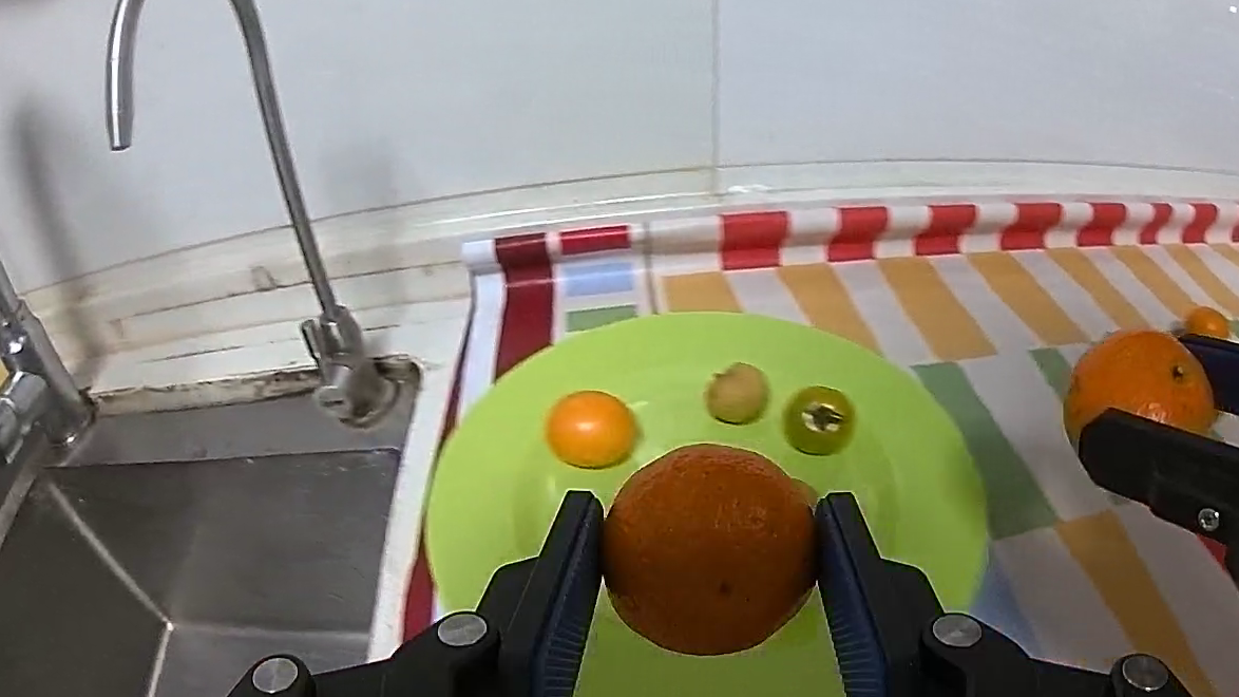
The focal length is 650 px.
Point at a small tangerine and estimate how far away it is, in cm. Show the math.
Position in the image: (592, 431)
Opposite edges: (545, 429), (637, 429)
Span in pixels = 637 - 545 = 92 px
Actual span: about 3.8 cm
Depth = focal length * actual span / span in pixels = 650 * 3.8 / 92 = 26.8 cm
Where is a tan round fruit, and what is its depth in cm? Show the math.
Position in the image: (737, 392)
Opposite edges: (705, 393), (769, 393)
Span in pixels = 769 - 705 = 64 px
Actual span: about 2.8 cm
Depth = focal length * actual span / span in pixels = 650 * 2.8 / 64 = 28.4 cm
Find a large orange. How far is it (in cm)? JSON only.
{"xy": [708, 547], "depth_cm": 10.4}
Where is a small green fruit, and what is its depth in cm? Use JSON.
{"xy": [819, 420], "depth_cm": 26.7}
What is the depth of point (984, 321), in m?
0.36
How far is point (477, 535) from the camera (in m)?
0.23
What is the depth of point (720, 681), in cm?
18.7
